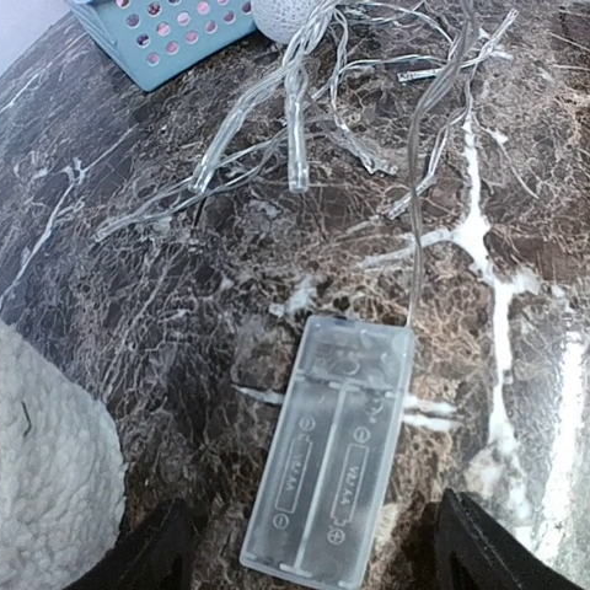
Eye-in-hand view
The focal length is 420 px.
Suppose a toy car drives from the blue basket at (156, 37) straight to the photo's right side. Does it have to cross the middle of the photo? yes
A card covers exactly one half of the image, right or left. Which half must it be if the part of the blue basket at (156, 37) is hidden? left
